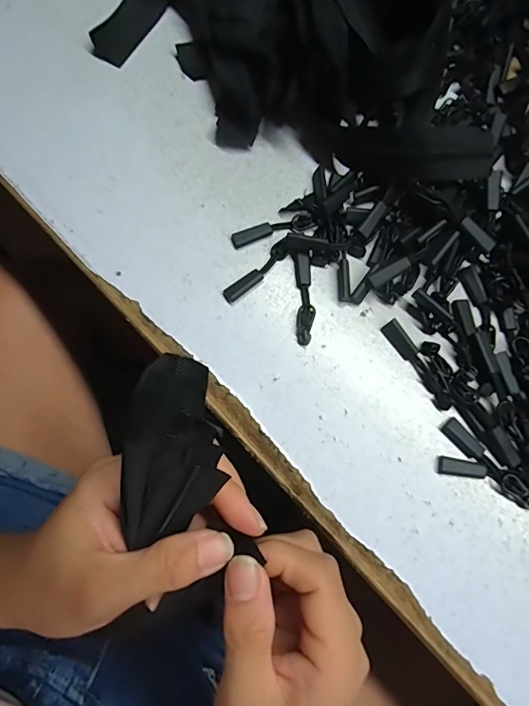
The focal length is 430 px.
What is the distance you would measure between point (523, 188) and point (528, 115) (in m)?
0.05

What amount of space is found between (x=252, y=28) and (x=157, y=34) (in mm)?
80

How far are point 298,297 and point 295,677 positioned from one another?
0.591 feet

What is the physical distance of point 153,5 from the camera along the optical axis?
0.964 feet

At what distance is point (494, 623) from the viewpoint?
8.46 inches

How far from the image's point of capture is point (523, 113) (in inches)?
10.55

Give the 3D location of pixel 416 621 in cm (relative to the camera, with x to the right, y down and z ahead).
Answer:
(7.7, 13.5, 21.8)

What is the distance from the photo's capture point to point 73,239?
0.26 metres

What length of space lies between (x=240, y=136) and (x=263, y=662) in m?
0.28

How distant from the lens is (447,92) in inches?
11.21

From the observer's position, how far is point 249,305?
250mm

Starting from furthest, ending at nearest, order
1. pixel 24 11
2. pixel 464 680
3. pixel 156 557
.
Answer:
pixel 24 11 → pixel 464 680 → pixel 156 557

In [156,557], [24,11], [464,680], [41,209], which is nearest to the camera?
[156,557]

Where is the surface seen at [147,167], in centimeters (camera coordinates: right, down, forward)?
(-7.3, -11.6, 27.1)

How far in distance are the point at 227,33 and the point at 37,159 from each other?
0.14m

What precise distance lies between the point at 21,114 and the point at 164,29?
0.364ft

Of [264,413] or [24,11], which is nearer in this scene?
[264,413]

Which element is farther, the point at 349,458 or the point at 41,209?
the point at 41,209

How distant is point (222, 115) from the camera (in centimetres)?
27.6

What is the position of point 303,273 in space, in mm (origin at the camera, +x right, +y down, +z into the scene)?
(23, -46, 253)

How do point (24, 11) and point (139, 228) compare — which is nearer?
point (139, 228)

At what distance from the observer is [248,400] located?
0.779ft

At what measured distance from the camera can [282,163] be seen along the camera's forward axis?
27.2 cm
